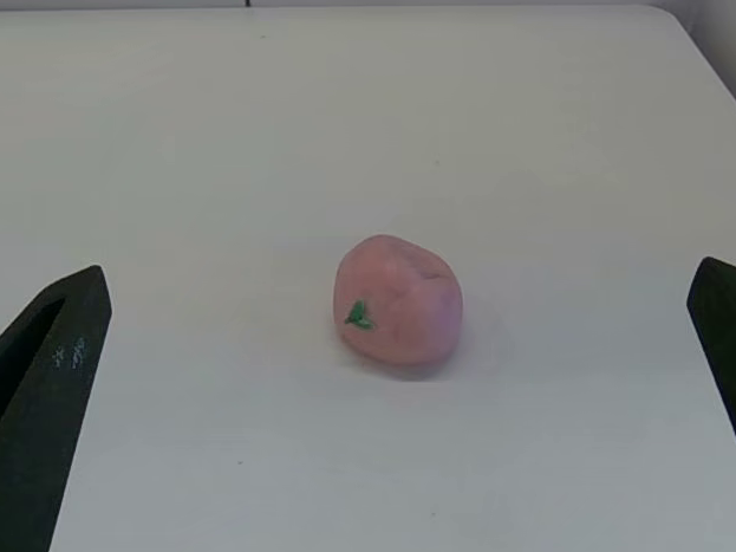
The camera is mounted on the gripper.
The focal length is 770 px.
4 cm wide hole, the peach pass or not no
